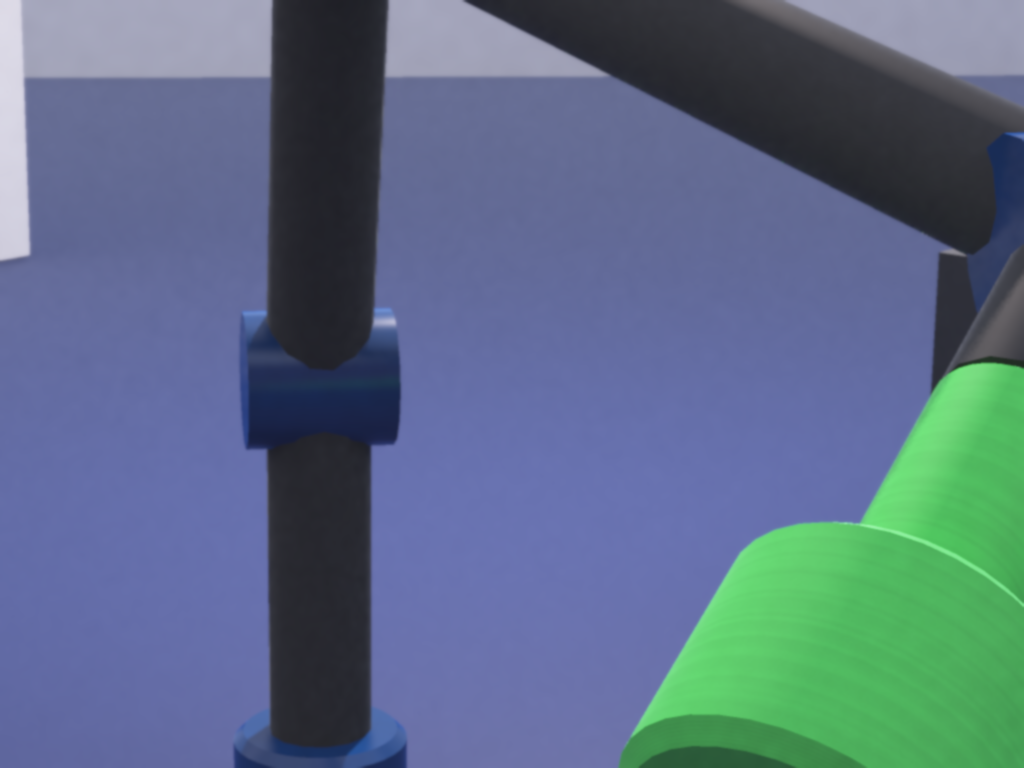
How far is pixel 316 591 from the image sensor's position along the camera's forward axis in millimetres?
907

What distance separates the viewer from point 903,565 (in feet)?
1.53

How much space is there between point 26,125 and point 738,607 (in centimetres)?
271.9

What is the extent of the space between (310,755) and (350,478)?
0.369 ft

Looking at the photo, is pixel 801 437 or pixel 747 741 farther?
pixel 801 437

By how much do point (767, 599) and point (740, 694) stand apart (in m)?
0.03

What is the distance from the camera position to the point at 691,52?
0.66m

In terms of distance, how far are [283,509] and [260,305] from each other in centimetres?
105.3

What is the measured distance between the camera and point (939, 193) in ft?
1.96

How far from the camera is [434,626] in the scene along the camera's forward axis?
1.17 metres

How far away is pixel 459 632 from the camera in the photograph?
45.66 inches

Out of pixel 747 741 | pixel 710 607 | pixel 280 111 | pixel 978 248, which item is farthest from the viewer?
pixel 280 111

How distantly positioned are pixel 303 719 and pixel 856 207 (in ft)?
5.49

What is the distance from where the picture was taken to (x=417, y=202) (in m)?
2.49

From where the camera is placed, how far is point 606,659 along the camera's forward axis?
1125mm

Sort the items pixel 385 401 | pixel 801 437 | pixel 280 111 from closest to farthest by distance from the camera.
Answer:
pixel 280 111 → pixel 385 401 → pixel 801 437

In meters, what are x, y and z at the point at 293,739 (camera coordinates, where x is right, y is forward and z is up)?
(-0.088, 0.924, -0.142)

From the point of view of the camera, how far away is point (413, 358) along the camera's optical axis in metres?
1.76

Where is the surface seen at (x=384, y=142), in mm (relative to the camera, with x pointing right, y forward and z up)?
(-164, 2958, 310)

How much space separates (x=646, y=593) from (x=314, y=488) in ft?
1.20

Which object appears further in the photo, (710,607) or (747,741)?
(710,607)

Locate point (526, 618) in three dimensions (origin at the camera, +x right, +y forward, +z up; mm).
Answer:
(7, 1182, -120)
